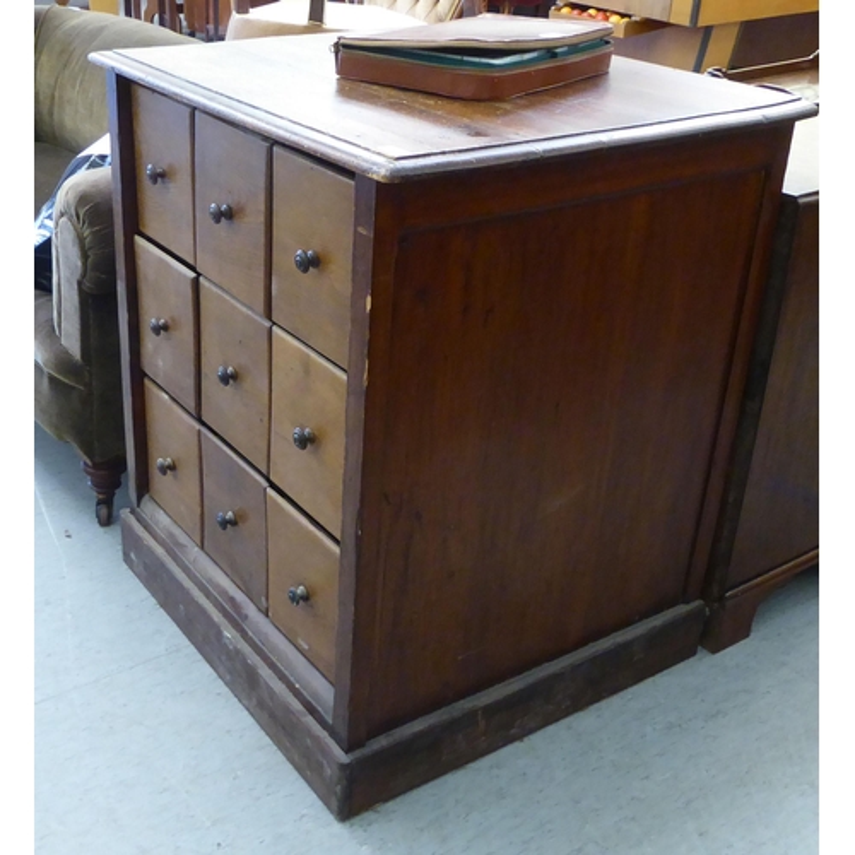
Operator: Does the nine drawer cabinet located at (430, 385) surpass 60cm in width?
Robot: yes
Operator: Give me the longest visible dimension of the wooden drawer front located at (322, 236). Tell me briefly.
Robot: Roughly 24cm at its longest.
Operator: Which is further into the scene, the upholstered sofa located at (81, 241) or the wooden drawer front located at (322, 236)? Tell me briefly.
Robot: Looks like the upholstered sofa.
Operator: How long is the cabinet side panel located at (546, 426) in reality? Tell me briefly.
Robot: About 80cm.
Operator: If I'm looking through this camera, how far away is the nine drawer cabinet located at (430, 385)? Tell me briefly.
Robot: Approximately 191cm.
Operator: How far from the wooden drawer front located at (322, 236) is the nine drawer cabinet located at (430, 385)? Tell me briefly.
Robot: About 22cm.
